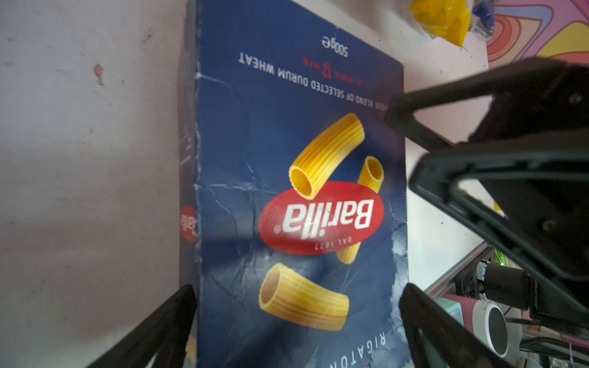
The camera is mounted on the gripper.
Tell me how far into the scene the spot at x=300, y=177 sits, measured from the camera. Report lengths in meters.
0.097 meters.
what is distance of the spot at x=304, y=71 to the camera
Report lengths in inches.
3.9 inches.
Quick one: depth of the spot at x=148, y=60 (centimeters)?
12.5 centimeters.
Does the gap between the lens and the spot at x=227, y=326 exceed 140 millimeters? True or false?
False.
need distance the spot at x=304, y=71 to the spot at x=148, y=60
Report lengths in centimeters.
10.0 centimeters.
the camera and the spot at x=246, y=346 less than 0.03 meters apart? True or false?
False.
